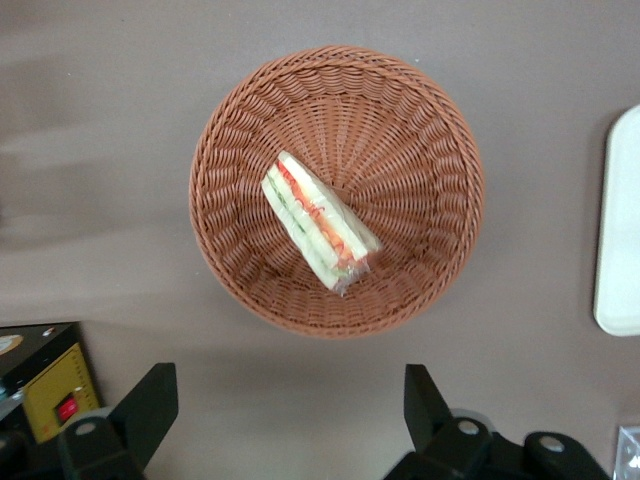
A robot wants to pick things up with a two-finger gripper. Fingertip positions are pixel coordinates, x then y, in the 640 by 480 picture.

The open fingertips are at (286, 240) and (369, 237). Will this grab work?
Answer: No

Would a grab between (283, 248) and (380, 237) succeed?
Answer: No

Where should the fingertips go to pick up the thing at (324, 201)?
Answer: [[297, 266], [356, 206]]

